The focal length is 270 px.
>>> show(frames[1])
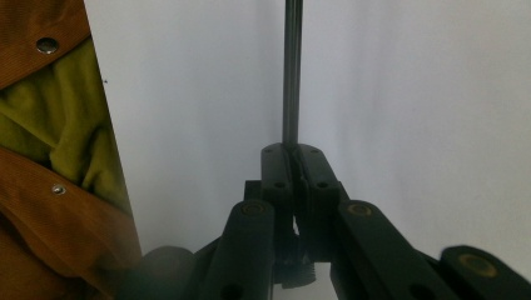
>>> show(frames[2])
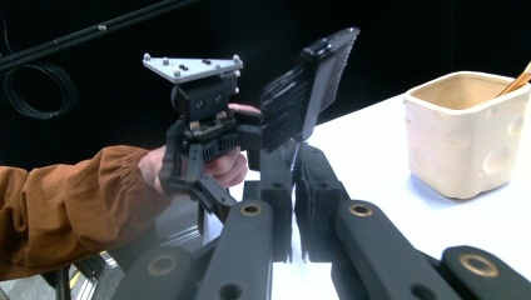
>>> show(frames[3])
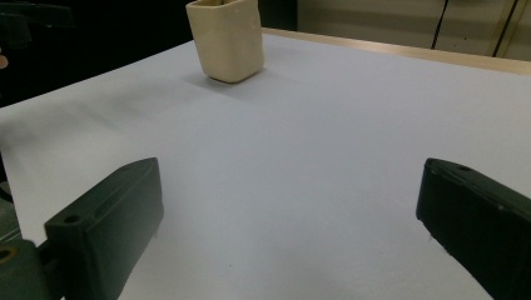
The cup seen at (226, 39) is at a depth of 0.368m.
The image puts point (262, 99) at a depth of 0.364m.
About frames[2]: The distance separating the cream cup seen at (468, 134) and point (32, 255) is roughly 0.461m.
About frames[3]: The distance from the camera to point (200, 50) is 0.406m.
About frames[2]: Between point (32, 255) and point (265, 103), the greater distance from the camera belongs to point (32, 255).
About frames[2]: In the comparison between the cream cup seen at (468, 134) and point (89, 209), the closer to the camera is the cream cup seen at (468, 134).
